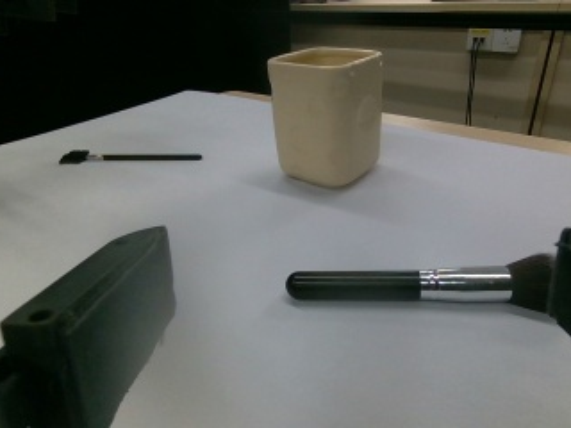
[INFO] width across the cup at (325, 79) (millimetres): 96
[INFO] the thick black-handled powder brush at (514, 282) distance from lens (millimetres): 215
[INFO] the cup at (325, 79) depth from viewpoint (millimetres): 298
